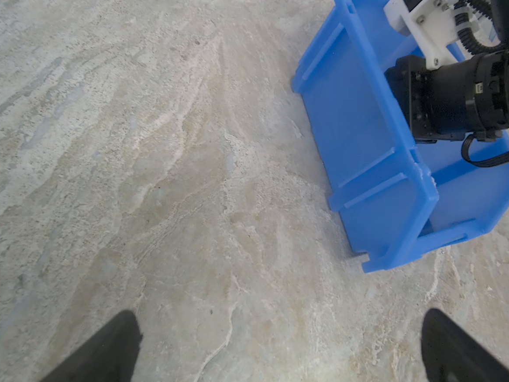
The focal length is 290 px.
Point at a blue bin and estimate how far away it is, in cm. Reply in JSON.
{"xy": [416, 201], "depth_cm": 20.4}
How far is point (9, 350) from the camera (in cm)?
16.4
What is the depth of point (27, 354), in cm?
16.6
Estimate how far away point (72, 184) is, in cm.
20.9
